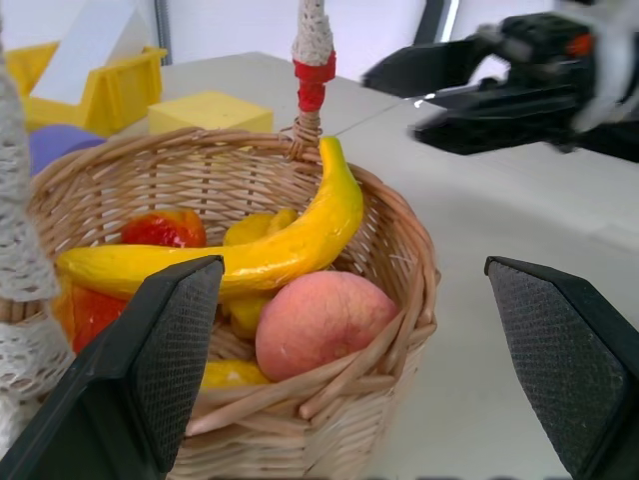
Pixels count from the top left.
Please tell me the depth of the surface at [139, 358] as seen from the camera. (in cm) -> It's about 6.0 centimetres away.
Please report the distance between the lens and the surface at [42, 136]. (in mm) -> About 347 millimetres from the camera.
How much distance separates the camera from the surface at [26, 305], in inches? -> Close to 3.6 inches.
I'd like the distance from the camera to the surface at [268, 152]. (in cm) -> That's 25.3 centimetres.
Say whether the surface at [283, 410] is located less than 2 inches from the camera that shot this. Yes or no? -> No.
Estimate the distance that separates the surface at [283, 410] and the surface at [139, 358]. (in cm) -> They're about 6.2 centimetres apart.
